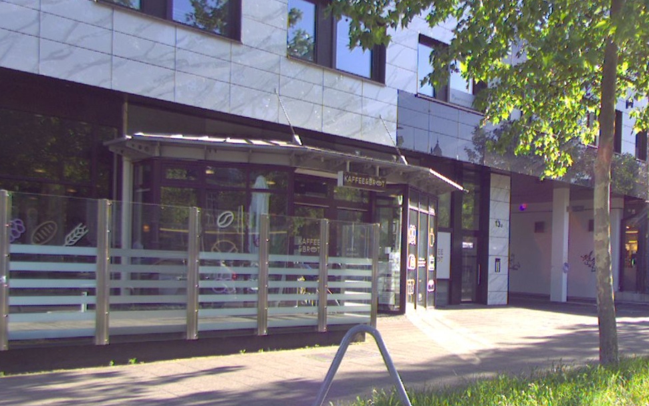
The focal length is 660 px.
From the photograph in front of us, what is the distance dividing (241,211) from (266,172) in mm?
988

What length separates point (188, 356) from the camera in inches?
370

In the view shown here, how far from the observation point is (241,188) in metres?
13.8

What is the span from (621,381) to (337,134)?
1172cm

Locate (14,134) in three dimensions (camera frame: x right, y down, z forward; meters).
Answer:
(-6.04, -1.26, 14.03)

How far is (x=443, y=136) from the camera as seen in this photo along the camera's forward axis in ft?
59.9

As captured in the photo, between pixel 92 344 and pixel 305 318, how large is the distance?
10.9 ft

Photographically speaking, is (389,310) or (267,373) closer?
(267,373)

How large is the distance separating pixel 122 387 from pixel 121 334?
1860 mm

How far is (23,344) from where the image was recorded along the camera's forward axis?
8344 millimetres

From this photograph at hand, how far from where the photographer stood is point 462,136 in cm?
1873

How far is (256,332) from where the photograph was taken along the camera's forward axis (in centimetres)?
1037

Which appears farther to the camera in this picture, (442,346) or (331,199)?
(331,199)

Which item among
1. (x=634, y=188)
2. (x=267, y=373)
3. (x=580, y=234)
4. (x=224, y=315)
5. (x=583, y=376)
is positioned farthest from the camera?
(x=580, y=234)

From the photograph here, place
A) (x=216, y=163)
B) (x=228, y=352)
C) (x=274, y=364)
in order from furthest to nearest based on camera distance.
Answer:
(x=216, y=163), (x=228, y=352), (x=274, y=364)

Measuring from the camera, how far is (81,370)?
824cm

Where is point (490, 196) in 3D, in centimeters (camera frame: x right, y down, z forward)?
(538, -21, 2109)

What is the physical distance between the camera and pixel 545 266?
29.3 meters

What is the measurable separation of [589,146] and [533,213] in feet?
24.7

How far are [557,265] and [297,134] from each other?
41.7 ft

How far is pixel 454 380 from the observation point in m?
7.91

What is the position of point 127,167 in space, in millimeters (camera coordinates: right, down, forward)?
(-3959, -663, 14201)

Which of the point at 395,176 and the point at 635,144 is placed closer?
the point at 395,176
